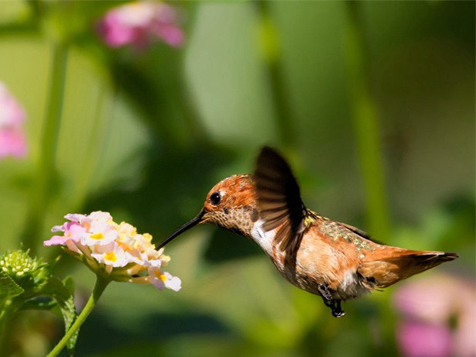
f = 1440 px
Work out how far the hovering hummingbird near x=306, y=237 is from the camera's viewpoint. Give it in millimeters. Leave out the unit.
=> 423
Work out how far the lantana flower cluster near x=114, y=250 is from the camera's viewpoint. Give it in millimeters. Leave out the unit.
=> 340
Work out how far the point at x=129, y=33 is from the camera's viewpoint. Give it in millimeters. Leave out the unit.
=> 586
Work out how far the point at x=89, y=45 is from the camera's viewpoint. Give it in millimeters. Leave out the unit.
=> 593
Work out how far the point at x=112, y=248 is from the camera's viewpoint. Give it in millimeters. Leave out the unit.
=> 339
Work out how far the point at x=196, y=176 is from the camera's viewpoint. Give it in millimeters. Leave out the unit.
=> 564
